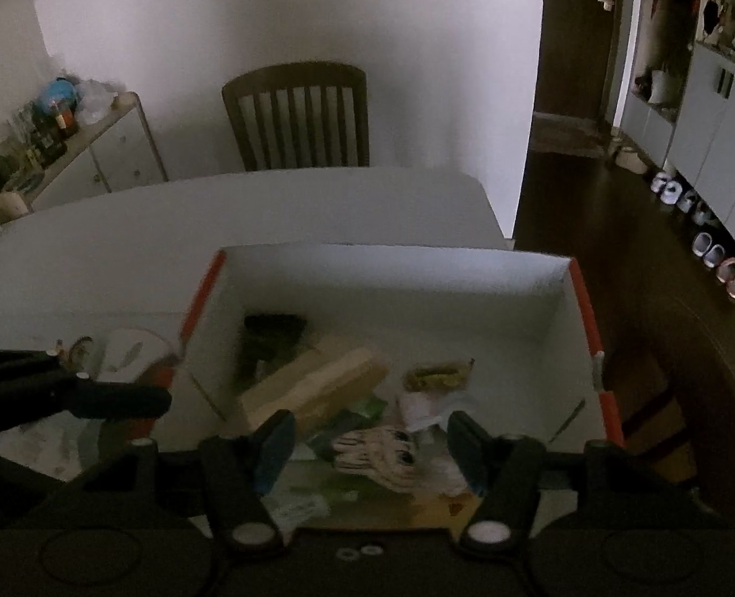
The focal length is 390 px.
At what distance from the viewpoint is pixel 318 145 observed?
1.206m

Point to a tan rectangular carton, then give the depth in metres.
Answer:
(317, 382), 0.260 metres

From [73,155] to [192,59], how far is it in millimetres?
473

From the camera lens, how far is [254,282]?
33.2 cm

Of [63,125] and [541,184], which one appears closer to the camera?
[63,125]

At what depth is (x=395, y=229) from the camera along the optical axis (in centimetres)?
48.1

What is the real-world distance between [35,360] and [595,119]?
10.749ft

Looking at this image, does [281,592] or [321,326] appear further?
[321,326]

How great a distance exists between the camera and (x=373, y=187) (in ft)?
1.800

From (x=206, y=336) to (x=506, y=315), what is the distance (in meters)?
0.242

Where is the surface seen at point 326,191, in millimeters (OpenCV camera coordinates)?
(-57, -151, 551)

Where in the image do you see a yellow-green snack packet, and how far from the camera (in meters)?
(438, 374), 0.318 meters

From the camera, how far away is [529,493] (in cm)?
6.7

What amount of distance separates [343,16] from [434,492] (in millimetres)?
1165

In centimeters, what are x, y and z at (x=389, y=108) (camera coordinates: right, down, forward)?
(6.7, -59.1, 114.3)

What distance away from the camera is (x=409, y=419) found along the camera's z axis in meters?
0.281

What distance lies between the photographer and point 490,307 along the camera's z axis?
0.319 metres

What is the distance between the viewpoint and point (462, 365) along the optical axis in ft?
1.053

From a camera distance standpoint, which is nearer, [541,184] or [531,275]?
[531,275]

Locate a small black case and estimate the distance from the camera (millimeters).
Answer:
(269, 339), 333 millimeters

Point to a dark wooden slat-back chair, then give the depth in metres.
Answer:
[298,117], 1.154 metres

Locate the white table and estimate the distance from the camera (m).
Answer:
(273, 200), 0.549 m
